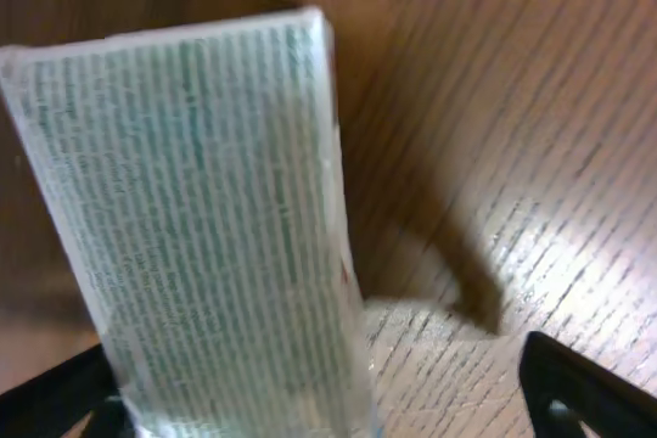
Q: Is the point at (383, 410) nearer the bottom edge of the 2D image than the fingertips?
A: Yes
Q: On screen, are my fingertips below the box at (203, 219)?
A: Yes
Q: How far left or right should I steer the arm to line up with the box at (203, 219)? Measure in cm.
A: Left: 2.3 cm
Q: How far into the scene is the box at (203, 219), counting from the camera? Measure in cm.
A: 7.2 cm
